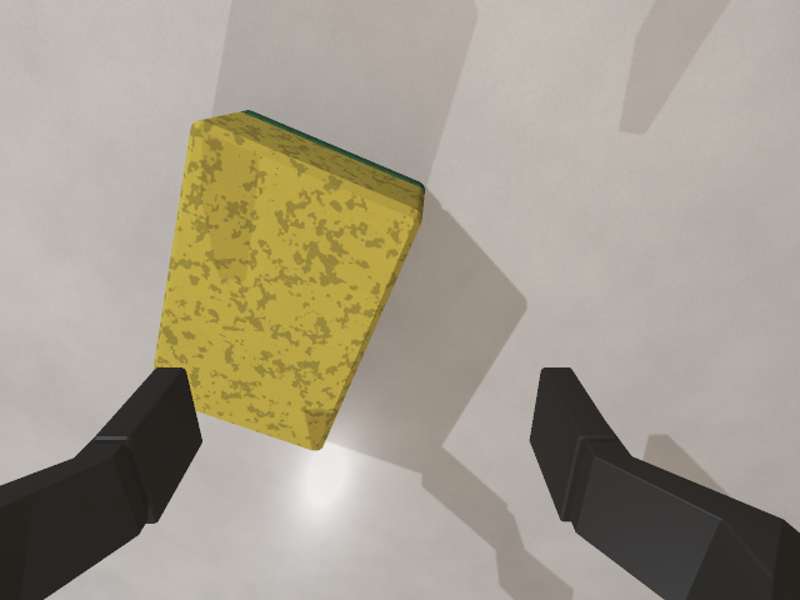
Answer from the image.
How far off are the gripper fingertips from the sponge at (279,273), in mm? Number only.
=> 44
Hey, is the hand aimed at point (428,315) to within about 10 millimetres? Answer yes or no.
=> no
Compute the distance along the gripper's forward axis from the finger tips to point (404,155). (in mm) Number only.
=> 52
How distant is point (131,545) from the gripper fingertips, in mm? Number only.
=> 224
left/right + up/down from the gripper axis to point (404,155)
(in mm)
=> 11 right, 58 up
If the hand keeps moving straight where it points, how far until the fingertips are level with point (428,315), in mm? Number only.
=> 54
